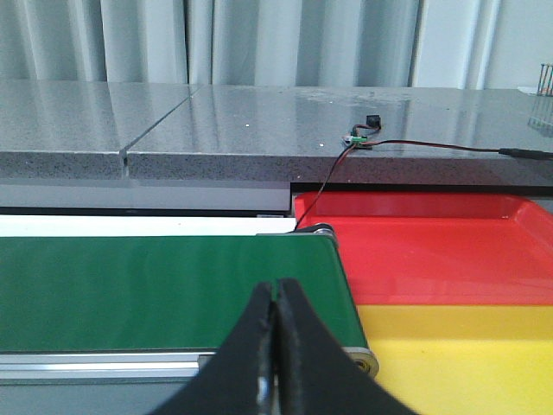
> Scanning sideways across the image, starting from which edge, right or left, would the yellow plastic tray at pixel (x=452, y=359) turn up later?
Left.
> Which half of the photo should I crop off to keep the part of the yellow plastic tray at pixel (x=452, y=359), left or right?
Left.
